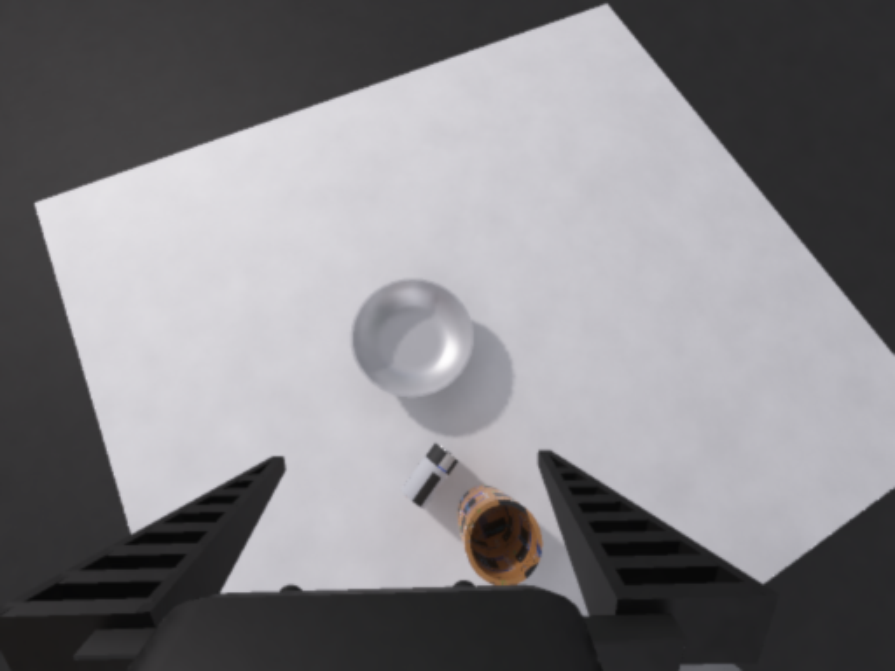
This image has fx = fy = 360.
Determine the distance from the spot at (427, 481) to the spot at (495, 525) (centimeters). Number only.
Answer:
9.5
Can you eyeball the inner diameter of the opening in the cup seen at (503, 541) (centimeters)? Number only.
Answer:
5.7
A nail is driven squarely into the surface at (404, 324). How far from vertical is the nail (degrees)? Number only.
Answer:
1
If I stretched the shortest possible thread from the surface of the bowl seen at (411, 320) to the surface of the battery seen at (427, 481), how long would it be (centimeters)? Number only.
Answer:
5.3
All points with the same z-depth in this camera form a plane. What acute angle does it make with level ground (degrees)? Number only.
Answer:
15
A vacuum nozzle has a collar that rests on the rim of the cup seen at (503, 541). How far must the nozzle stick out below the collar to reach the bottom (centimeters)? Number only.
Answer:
10.1
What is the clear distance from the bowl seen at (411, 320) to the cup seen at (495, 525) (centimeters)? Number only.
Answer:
11.1
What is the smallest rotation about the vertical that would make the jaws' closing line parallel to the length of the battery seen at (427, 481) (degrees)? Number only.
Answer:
51
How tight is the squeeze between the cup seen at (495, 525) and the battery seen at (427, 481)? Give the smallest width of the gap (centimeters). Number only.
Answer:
2.7
